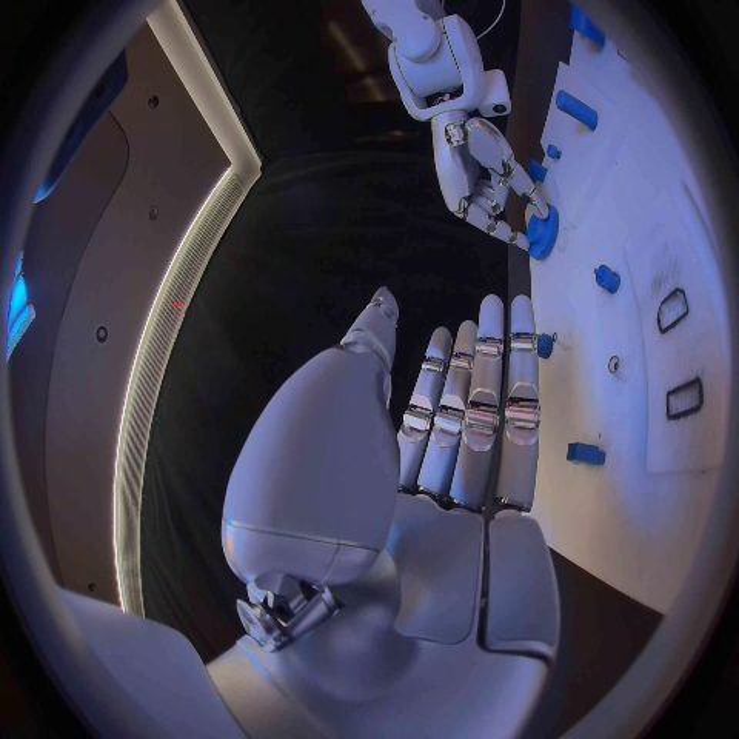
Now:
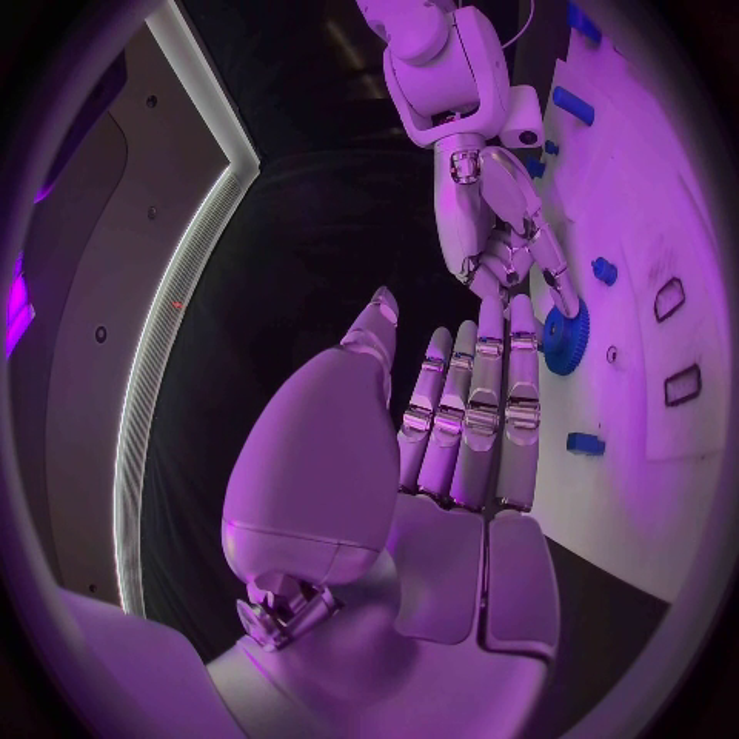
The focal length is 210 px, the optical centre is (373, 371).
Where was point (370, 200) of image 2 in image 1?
[370, 202]
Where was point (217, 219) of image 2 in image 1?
[218, 220]
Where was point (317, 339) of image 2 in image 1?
[317, 340]
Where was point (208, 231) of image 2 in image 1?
[209, 232]
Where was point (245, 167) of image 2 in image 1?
[247, 168]
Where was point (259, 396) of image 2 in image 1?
[259, 398]
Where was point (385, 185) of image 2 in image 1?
[386, 186]
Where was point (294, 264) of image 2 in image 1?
[295, 265]
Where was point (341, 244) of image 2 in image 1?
[341, 245]
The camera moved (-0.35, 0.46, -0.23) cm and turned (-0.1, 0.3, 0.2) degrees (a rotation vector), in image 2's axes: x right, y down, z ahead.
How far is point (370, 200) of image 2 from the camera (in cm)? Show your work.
Same point in image 1: (370, 202)
Lens distortion: too large to triangulate
Estimated depth ≈ 73.4 cm
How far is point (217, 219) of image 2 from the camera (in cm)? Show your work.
Same point in image 1: (218, 220)
Lens distortion: too large to triangulate
Estimated depth ≈ 85.5 cm
